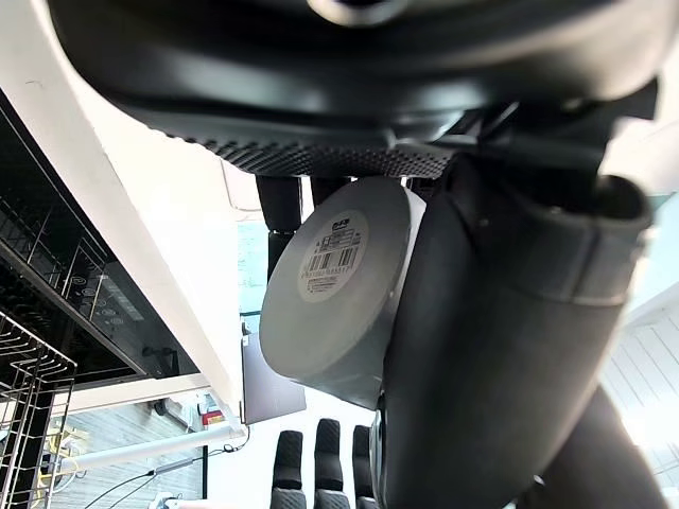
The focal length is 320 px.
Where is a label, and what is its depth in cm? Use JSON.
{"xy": [333, 257], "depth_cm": 9.9}
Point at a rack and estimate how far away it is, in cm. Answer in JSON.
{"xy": [36, 371], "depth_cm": 48.4}
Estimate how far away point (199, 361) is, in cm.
53.6
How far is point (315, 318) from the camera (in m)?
0.09
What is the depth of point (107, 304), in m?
0.42
